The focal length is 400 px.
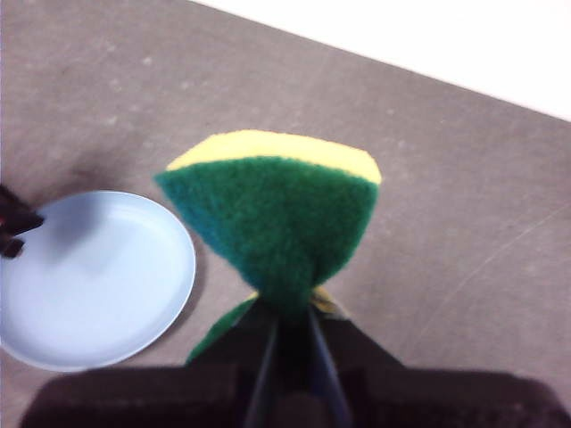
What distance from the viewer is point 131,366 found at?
1.301 feet

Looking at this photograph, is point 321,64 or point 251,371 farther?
point 321,64

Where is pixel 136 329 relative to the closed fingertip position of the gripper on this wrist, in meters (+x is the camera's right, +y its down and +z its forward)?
(-0.158, 0.093, 0.276)

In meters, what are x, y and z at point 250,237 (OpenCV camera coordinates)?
(-0.011, 0.007, 0.108)

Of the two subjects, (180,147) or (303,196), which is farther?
(180,147)

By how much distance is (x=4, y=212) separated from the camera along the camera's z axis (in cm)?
35.0

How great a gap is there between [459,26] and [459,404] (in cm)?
73.6

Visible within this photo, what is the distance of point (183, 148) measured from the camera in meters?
0.556

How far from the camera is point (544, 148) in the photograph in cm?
67.0

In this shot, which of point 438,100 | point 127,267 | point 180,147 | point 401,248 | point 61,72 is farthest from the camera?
point 438,100

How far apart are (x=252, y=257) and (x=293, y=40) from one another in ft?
2.348

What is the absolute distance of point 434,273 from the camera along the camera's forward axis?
1.651ft

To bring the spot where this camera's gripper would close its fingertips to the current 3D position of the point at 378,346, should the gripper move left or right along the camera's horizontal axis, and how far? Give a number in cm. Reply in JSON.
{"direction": "right", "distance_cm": 1.9}

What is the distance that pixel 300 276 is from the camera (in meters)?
0.110

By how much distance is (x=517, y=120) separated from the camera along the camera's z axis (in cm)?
70.4

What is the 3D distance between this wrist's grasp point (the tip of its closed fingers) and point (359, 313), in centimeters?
34.7

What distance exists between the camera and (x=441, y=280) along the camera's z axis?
49.9 cm

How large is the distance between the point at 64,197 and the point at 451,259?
1.593 feet

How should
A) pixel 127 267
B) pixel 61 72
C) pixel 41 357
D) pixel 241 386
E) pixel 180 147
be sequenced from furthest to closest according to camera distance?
1. pixel 61 72
2. pixel 180 147
3. pixel 127 267
4. pixel 41 357
5. pixel 241 386

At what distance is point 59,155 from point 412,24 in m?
0.580

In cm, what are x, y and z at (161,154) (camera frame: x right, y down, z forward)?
(-17.8, -7.9, 54.4)

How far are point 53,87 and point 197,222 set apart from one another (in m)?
0.597

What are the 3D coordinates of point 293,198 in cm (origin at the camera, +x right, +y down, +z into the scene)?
(0.0, -0.4, 10.8)

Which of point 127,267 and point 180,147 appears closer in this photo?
point 127,267

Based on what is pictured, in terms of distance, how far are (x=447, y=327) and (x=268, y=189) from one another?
42.6 cm

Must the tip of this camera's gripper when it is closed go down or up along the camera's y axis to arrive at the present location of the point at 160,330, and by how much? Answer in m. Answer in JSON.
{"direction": "down", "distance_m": 0.091}

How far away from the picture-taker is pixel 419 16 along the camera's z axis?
66.8 centimetres
